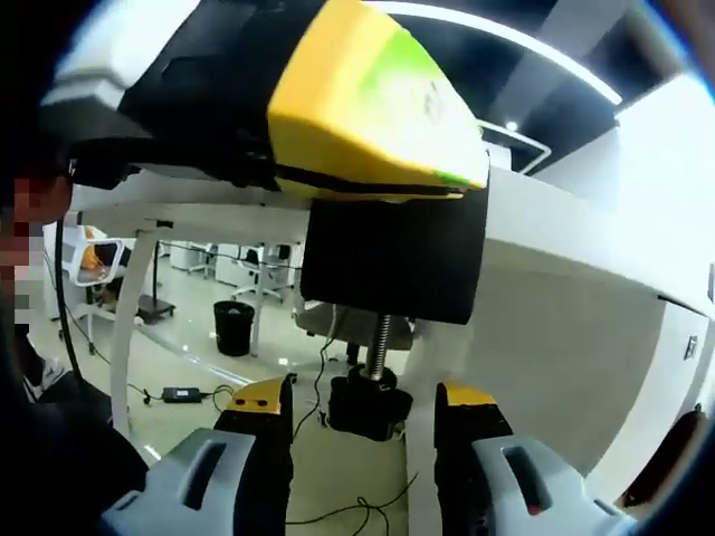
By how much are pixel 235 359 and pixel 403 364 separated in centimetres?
106.5

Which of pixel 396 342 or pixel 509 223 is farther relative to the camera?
pixel 396 342

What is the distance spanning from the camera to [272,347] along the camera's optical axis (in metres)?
1.44

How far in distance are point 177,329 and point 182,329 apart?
1.79 inches

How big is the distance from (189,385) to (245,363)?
1.311 feet

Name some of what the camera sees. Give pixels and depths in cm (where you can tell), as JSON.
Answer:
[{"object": "black waste bin", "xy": [232, 326], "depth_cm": 118.5}, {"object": "black knob", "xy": [366, 408], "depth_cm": 8.3}, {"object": "threaded screw", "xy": [380, 335], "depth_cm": 8.8}, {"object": "white desk leg", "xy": [129, 324]}]

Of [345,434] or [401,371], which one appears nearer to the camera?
[345,434]

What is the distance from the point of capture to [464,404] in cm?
7.5

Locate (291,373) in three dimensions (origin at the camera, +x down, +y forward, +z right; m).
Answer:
(0.579, 1.160, -0.421)

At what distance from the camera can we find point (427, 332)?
0.89m

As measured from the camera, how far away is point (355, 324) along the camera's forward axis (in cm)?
96.8

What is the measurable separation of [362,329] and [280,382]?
88.1cm

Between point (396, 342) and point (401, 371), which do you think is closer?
point (396, 342)

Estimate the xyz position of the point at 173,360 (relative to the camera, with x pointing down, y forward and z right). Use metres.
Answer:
(0.500, 0.885, -1.055)

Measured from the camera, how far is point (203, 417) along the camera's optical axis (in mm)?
615

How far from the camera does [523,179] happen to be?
0.06m

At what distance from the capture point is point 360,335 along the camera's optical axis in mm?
919

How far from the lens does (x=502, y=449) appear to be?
0.149 ft
